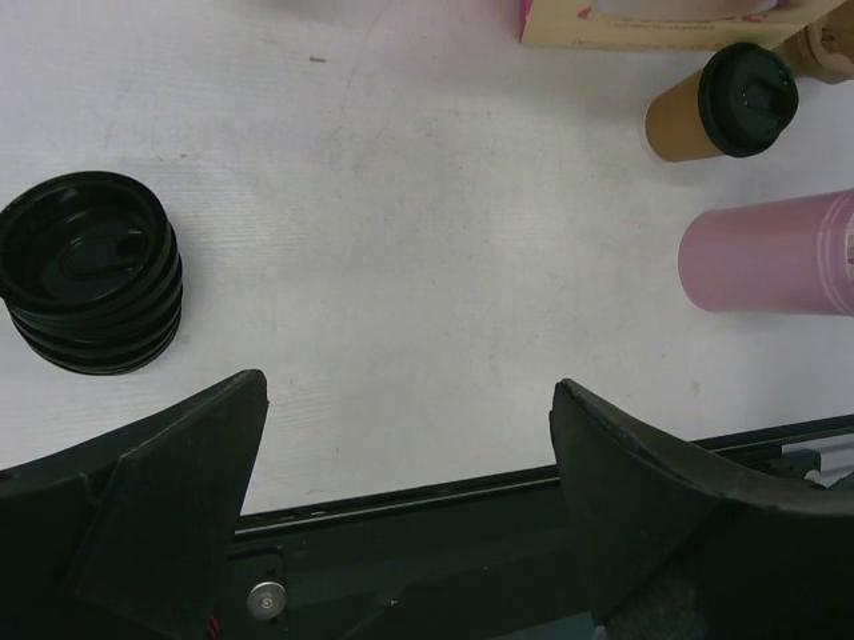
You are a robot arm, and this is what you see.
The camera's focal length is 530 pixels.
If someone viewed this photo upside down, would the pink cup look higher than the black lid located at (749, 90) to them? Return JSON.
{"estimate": "yes"}

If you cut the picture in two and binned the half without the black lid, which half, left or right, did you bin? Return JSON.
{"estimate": "left"}

